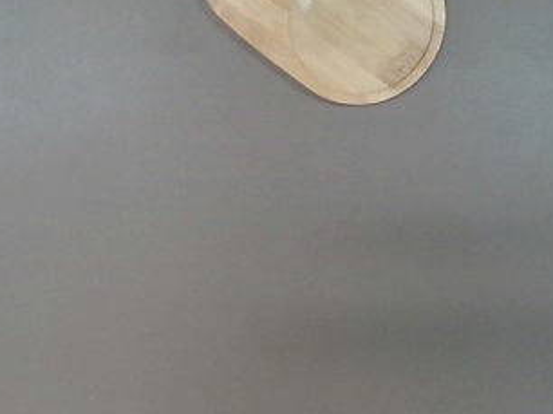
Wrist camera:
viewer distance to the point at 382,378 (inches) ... 25.5
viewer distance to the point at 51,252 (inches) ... 24.1
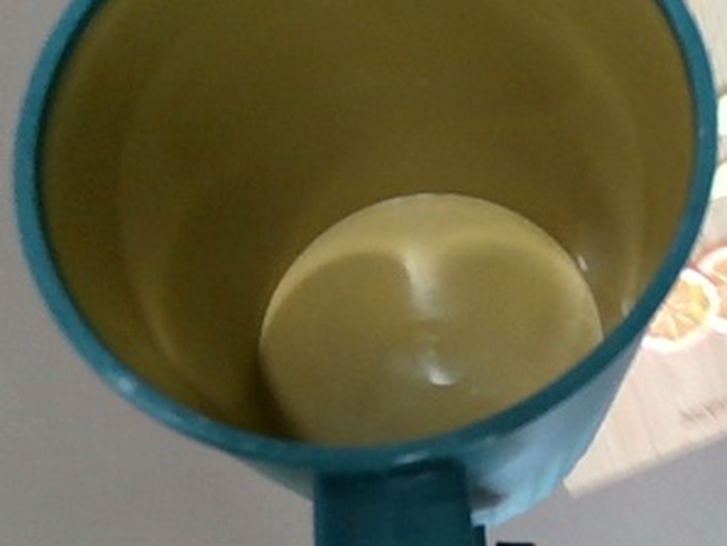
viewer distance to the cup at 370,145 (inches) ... 7.2
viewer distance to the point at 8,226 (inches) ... 20.9
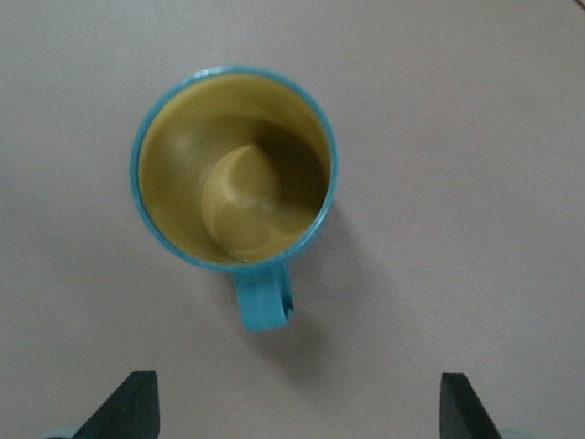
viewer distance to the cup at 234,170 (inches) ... 11.2
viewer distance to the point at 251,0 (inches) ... 11.9
